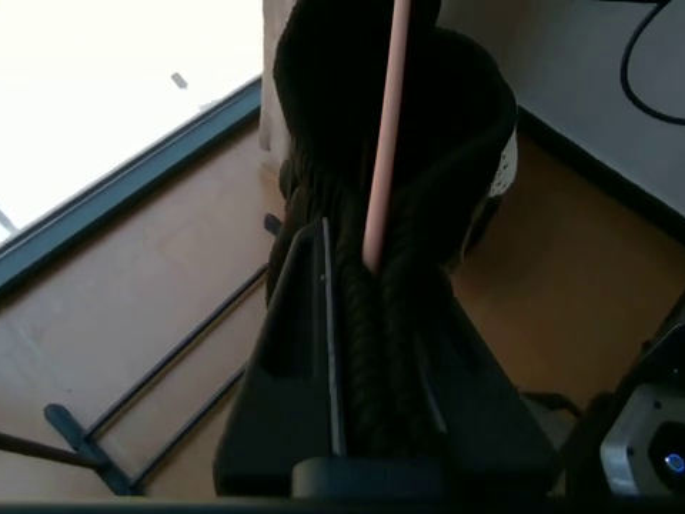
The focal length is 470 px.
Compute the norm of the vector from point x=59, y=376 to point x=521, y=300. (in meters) They're about 1.31 metres apart.
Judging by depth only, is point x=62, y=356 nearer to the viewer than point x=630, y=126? Yes
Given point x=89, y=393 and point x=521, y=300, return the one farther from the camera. Point x=521, y=300, by depth.
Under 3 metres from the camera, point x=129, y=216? Yes
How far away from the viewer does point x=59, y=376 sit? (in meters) Estimated at 1.12 metres.
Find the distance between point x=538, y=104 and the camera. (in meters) 1.71 metres, roughly.
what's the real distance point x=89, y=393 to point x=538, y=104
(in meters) The distance is about 1.70 metres.
